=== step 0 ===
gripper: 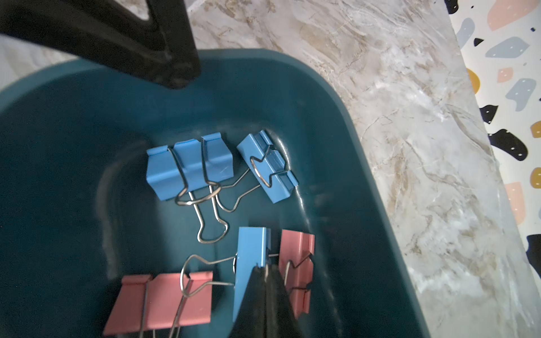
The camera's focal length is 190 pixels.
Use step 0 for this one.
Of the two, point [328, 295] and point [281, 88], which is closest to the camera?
point [281, 88]
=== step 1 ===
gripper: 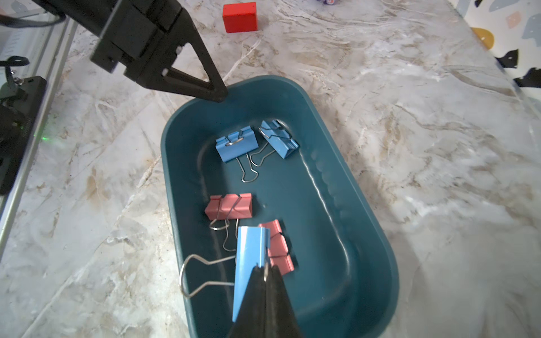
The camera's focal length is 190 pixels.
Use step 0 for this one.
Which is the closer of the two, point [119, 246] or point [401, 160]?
point [119, 246]
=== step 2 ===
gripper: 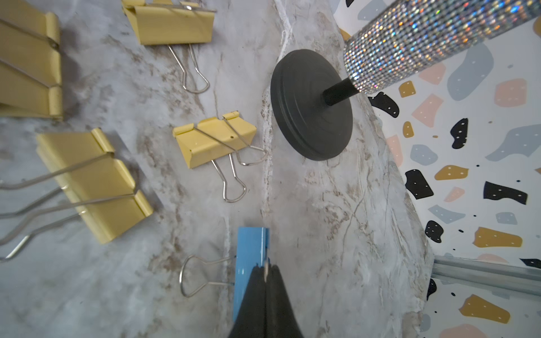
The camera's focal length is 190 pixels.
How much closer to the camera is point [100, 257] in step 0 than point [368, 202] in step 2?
139 mm
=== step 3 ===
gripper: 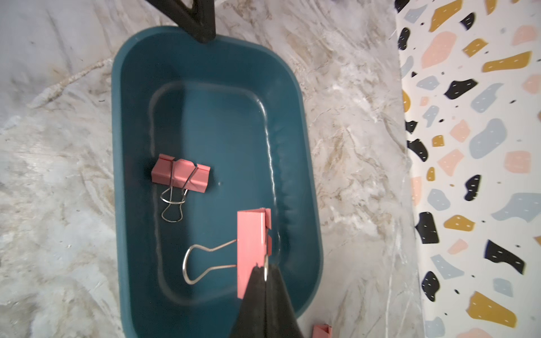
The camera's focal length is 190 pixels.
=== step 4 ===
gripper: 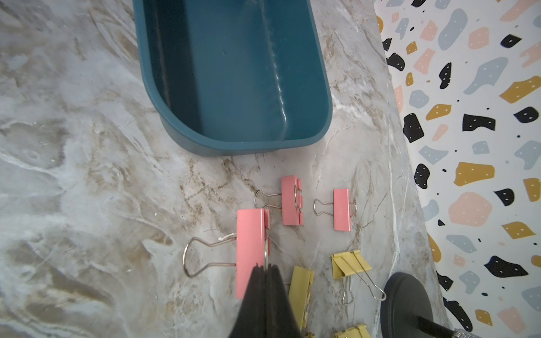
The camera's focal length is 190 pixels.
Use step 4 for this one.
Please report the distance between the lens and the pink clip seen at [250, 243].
118 mm
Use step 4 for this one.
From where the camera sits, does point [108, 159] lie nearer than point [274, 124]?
yes
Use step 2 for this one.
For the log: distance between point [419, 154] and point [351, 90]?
244 mm
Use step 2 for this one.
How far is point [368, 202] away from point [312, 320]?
147 mm
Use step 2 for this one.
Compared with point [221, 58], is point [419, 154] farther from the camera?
yes
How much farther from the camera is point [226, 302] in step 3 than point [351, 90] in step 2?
26 mm
